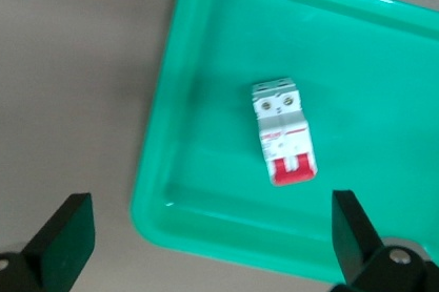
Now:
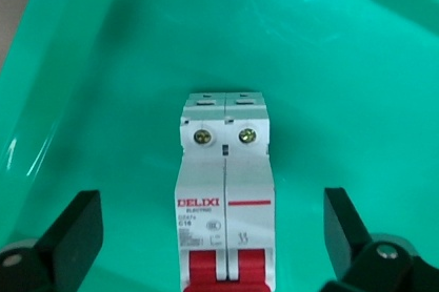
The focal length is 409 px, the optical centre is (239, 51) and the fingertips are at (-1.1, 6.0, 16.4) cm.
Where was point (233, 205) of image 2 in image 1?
[288, 134]
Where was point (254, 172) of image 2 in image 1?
[295, 118]
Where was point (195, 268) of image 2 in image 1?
[276, 167]
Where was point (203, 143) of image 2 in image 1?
[267, 109]
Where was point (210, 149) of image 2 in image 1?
[270, 111]
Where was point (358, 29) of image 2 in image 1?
[338, 31]
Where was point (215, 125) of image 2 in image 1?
[270, 99]
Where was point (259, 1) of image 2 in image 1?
[280, 28]
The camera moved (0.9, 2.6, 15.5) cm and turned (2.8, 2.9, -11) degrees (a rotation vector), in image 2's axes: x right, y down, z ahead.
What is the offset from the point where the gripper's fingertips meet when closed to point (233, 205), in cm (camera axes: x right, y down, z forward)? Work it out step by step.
Same point in image 1: (288, 134)
Lens distortion: small
With the camera's turn undone = (288, 134) rotated by (-2.8, -2.9, 11) degrees = (249, 161)
Shift in y = 161 - 205 = -44 px
Pixels from centre = 161 - 51 = 110 px
Depth = (focal length * move down - pixels from centre * move ahead) / shift = (409 * 2.6 - 110 * 15.5) / (-44) = (1063.4 - 1705) / (-44) = -641.6 / (-44) = 14.6 cm
Right of the camera = (x - centre x) * depth / focal length = (233 - 239) * 14.6 / 409 = -0.2 cm
Down from the camera = (y - centre y) * depth / focal length = (205 - 51) * 14.6 / 409 = 5.5 cm
From the fingertips = (right, down, depth) - fingertips = (-0.2, 5.5, 14.6) - (-1.1, 6.0, 16.4) = (0.9, -0.5, -1.8) cm
Between the fingers? yes
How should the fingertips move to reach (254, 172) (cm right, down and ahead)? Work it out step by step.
Same point in image 1: (295, 118)
Lens distortion: small
With the camera's turn undone = (295, 118) rotated by (-2.8, -2.9, 11) degrees = (259, 146)
Shift in y = 146 - 172 = -26 px
Pixels from centre = 146 - 51 = 95 px
Depth = (focal length * move down - pixels from centre * move ahead) / shift = (409 * 2.6 - 95 * 15.5) / (-26) = (1063.4 - 1472.5) / (-26) = -409.1 / (-26) = 15.7 cm
Right of the camera = (x - centre x) * depth / focal length = (254 - 239) * 15.7 / 409 = 0.6 cm
Down from the camera = (y - centre y) * depth / focal length = (172 - 51) * 15.7 / 409 = 4.6 cm
From the fingertips = (right, down, depth) - fingertips = (0.6, 4.6, 15.7) - (-1.1, 6.0, 16.4) = (1.7, -1.4, -0.7) cm
Between the fingers? maybe
